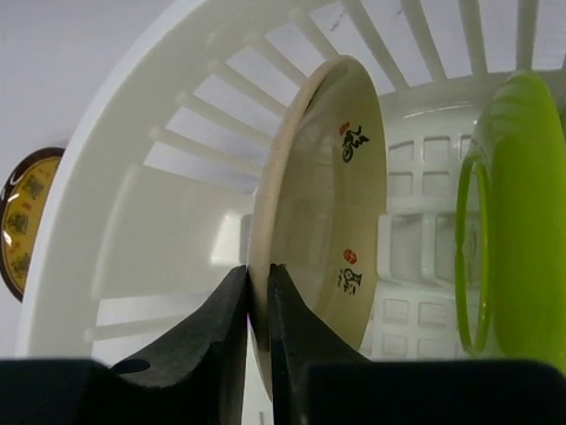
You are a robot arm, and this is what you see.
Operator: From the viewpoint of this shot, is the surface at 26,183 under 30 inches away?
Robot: yes
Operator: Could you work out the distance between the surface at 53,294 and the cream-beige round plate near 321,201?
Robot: 5.3 inches
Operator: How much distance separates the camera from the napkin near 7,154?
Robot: napkin not visible
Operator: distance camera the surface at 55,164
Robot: 17.2 inches
